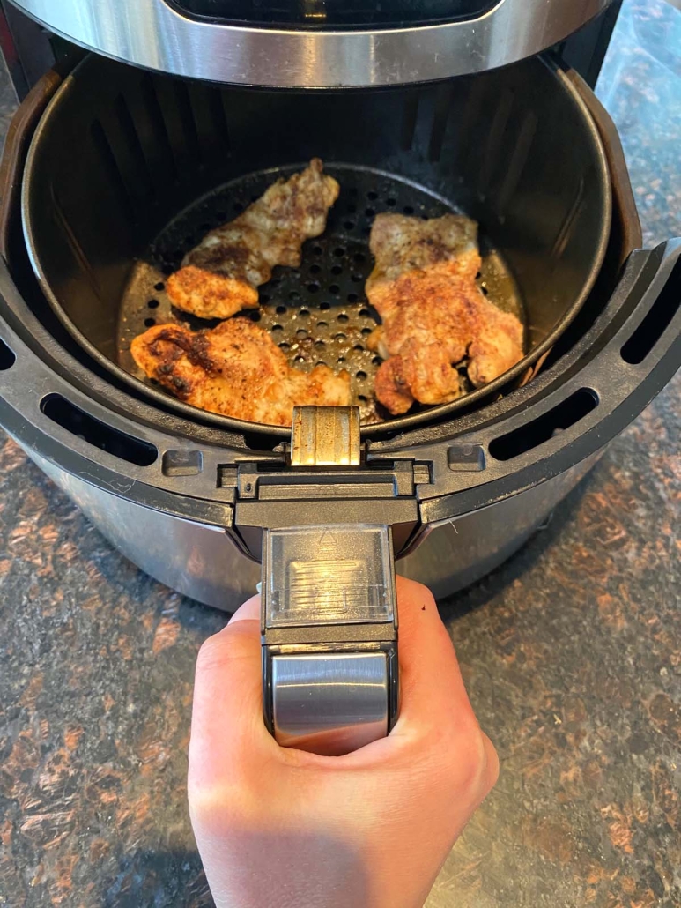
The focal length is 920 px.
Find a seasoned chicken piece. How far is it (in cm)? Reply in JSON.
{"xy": [234, 371], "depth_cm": 36.1}
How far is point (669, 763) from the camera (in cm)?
32.5
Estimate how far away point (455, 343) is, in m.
0.365
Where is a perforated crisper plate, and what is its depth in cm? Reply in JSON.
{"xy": [308, 289], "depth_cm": 41.0}
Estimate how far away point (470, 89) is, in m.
0.377
